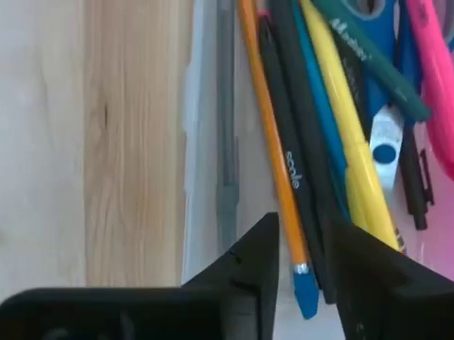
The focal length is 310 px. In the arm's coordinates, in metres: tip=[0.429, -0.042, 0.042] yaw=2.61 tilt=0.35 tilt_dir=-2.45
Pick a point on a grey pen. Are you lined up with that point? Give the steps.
Grey pen: pixel (228, 192)
Going straight down, the gripper lands at: (283, 208)
Gap right in the image: about -0.027 m
Gap up in the image: about 0.008 m
Image right, in the arm's axes = (cos(yaw), sin(yaw)) = (cos(2.61), sin(2.61)) = (-0.862, 0.507)
Image up, in the arm's axes = (-sin(yaw), cos(yaw)) = (-0.507, -0.862)
Move = gap right * image right + gap up * image up = -0.027 * (-0.862, 0.507) + 0.008 * (-0.507, -0.862) = (0.019, -0.021) m
Target = tip + move = (0.429, -0.042) + (0.019, -0.021) = (0.448, -0.063) m
Length of the move = sqrt(0.019^2 + (-0.021)^2) = 0.028 m
Lined up (within 0.02 m)? 0.028 >= 0.02, so no
